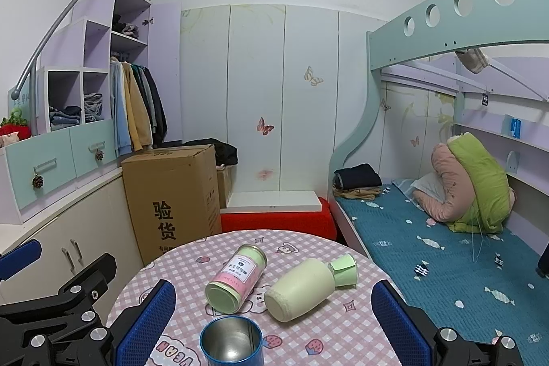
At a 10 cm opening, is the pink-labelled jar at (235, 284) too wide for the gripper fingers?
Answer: no
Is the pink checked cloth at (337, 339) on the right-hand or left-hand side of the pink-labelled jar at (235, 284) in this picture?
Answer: right
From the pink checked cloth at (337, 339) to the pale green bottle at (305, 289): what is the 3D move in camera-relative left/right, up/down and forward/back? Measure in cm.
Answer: left: 5.1 cm, then up: 8.2 cm, then forward: 3.1 cm
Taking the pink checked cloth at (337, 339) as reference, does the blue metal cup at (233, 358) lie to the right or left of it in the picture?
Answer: left
